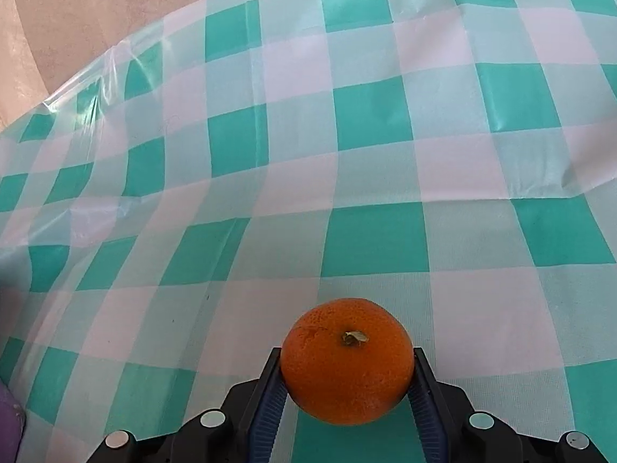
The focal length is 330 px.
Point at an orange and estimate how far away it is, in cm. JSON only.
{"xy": [346, 359], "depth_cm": 9.7}
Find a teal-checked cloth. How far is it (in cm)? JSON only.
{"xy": [521, 156], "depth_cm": 19.3}
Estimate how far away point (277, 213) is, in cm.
21.5
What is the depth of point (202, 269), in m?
0.19
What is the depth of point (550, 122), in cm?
18.6
